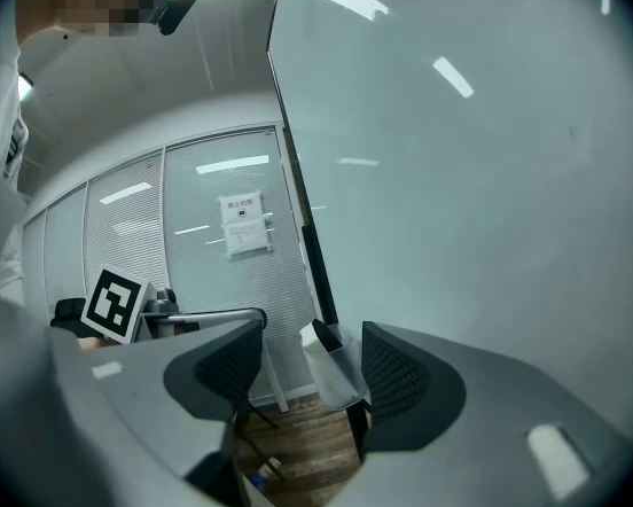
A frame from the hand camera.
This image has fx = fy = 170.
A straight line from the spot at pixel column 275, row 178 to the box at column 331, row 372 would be 138.6 centimeters long.
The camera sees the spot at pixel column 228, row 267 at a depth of 117.4 centimeters.
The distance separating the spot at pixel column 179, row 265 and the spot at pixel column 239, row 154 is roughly 101.6 centimeters.
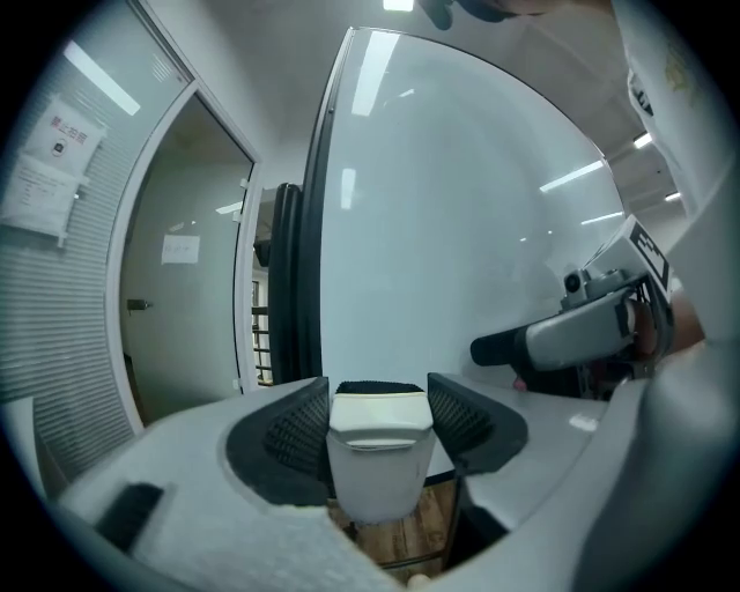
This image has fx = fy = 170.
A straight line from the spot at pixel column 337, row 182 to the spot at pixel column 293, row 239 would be 6.8 centimeters long.
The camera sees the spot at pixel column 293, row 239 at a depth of 12.5 centimeters.
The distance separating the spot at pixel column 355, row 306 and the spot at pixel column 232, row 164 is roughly 173.4 centimeters.
